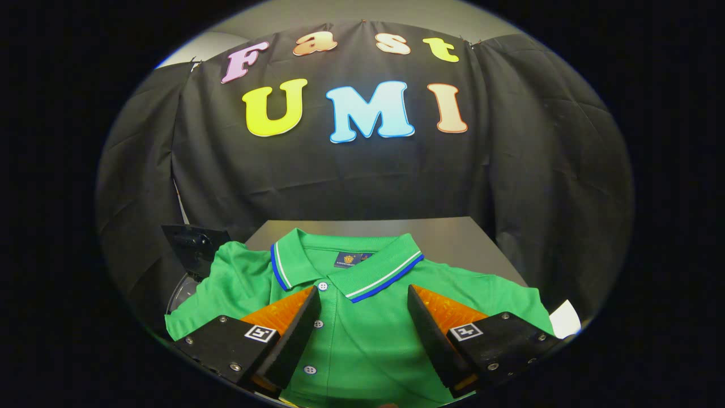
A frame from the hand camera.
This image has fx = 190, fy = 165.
### Which has the larger distance to the camera, the green polo shirt at (362,334) or point (332,287)?
A: point (332,287)
B: the green polo shirt at (362,334)
A: point (332,287)

### Which has the larger distance to the camera, point (261,154) or point (355,293)?
A: point (261,154)
B: point (355,293)
A: point (261,154)

### Which has the larger distance to the camera, point (465,250) or point (378,217)?
A: point (465,250)
B: point (378,217)
B: point (378,217)

### Checking: how far is point (375,192) from my camera right now?
A: 593.3 cm
B: 75.9 cm
C: 299.0 cm
D: 150.7 cm
B: 75.9 cm

### Camera-to-point (250,221) range?
A: 35.2 cm
B: 73.0 cm
C: 16.9 cm
D: 8.2 cm
B: 73.0 cm

